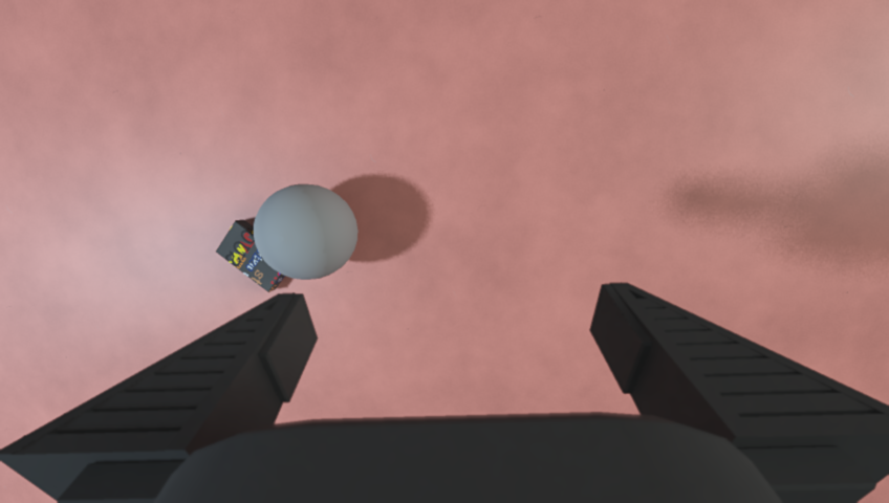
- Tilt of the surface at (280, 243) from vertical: 83 deg
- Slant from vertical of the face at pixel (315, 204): 39 deg
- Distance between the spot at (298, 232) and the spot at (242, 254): 9.7 cm
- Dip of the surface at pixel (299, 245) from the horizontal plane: 20 deg
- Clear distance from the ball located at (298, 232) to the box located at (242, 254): 1.3 cm
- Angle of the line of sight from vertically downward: 11 deg
